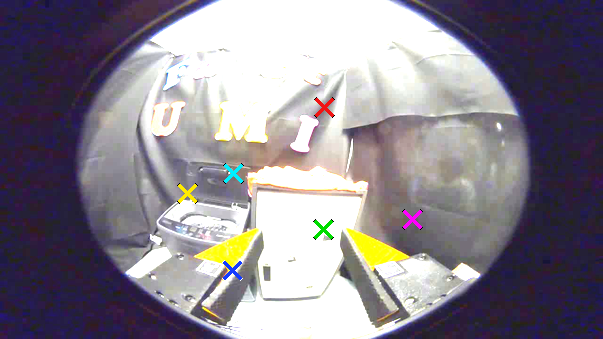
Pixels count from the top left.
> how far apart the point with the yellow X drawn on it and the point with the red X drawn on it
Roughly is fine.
about 115 centimetres
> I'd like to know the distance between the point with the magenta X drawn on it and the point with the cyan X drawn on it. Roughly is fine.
about 89 centimetres
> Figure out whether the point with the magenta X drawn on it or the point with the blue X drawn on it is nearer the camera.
the point with the blue X drawn on it
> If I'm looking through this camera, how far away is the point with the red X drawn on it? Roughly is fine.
about 108 centimetres
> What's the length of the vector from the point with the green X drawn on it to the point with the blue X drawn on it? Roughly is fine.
about 48 centimetres
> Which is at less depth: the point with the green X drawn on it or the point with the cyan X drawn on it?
the point with the green X drawn on it
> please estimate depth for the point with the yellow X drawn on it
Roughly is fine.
about 61 centimetres
